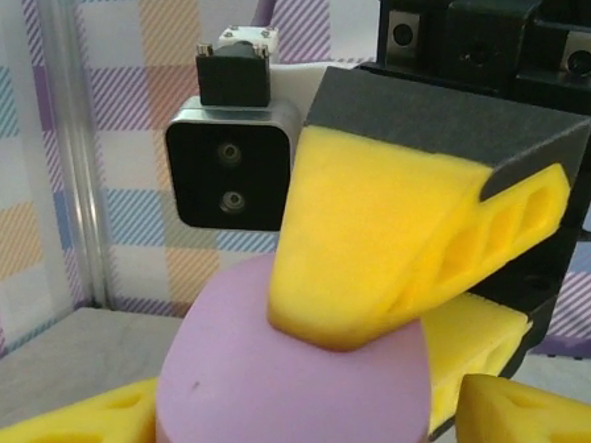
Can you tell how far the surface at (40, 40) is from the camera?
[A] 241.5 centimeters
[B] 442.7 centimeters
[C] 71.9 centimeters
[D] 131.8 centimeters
[C]
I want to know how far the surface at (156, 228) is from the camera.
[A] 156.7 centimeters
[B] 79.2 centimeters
[B]
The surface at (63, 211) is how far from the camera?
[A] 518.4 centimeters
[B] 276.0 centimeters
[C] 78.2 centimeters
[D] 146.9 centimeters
[C]
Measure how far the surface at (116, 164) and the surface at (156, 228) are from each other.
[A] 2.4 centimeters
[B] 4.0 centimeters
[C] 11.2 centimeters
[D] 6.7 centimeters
[C]
